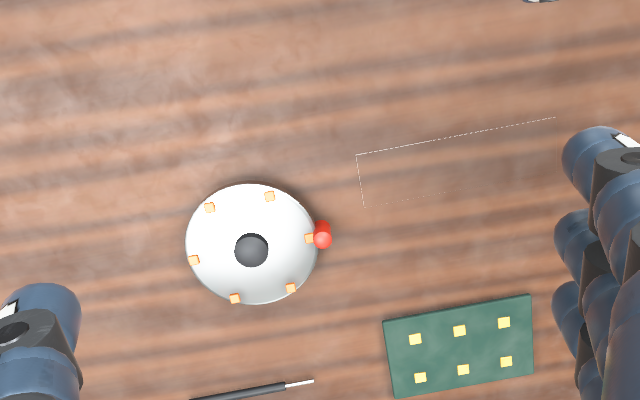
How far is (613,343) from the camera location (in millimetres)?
61

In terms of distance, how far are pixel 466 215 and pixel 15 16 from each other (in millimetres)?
549

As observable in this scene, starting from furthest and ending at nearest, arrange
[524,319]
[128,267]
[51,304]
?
[524,319], [128,267], [51,304]

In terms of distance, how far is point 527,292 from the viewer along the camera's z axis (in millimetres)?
641

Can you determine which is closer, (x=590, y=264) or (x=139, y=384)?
(x=590, y=264)

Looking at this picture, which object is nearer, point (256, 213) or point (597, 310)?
point (597, 310)

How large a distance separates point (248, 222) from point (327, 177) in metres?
0.107

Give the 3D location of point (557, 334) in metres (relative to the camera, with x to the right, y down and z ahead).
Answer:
(0.329, 0.186, 0.666)

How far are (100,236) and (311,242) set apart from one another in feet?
0.840

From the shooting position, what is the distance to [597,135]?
11.5 cm

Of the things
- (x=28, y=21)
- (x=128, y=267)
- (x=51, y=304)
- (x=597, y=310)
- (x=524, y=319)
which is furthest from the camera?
(x=524, y=319)

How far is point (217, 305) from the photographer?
2.039 feet

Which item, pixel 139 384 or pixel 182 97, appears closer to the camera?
pixel 182 97

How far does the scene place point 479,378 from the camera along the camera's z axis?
670 mm

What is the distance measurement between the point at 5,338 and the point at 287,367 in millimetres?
587

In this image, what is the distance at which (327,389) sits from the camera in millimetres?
676

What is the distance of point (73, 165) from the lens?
1.808 feet

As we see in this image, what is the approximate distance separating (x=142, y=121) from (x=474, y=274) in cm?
45.0

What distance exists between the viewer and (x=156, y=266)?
59.9 cm

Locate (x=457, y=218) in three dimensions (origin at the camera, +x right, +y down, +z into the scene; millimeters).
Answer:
(172, 23, 599)

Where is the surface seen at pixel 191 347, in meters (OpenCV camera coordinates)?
(-0.171, 0.197, 0.641)

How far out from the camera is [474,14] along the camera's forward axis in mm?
520

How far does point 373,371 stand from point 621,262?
24.93 inches
